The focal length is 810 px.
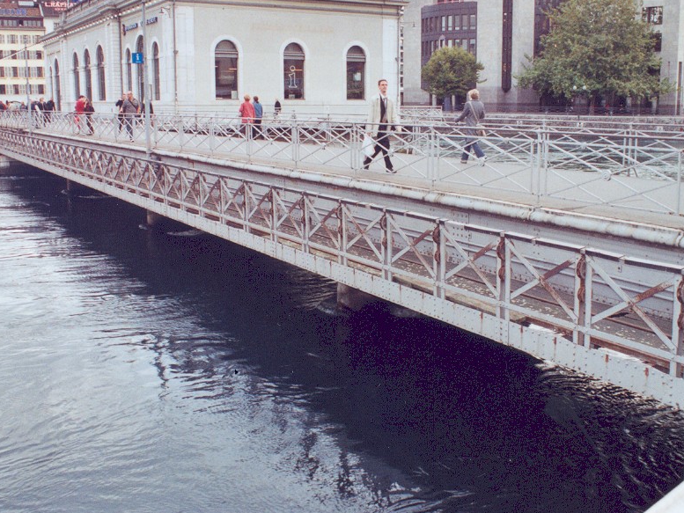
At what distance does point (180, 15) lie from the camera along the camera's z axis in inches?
1320

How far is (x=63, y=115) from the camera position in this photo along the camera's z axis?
35.4m

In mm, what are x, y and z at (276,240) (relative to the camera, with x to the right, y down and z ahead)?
(-1176, -287, 14556)

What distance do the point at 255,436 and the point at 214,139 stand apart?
509 inches

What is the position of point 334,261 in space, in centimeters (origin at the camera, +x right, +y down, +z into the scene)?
(-12, 9, 1327)

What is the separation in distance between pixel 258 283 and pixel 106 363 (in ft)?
18.5

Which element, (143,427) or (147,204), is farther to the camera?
(147,204)

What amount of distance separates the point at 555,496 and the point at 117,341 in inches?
316

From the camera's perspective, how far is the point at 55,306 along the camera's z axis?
52.1 feet

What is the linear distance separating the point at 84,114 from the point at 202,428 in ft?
76.9

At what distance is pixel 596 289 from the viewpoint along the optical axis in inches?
400

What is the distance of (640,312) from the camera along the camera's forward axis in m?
7.44

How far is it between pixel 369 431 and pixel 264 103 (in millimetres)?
27682

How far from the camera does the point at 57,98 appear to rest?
2183 inches

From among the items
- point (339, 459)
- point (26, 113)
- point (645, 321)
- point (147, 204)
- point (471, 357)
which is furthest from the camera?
point (26, 113)

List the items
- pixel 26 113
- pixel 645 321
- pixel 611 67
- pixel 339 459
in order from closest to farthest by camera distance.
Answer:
pixel 645 321 < pixel 339 459 < pixel 26 113 < pixel 611 67

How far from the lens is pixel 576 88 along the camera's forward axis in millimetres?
60485

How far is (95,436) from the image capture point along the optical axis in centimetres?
978

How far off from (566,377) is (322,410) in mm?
3644

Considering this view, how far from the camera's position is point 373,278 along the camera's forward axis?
11.7m

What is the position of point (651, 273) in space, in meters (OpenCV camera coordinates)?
(3.61, 0.19, 9.39)

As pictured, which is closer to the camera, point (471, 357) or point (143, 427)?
point (143, 427)

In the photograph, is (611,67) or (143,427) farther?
(611,67)
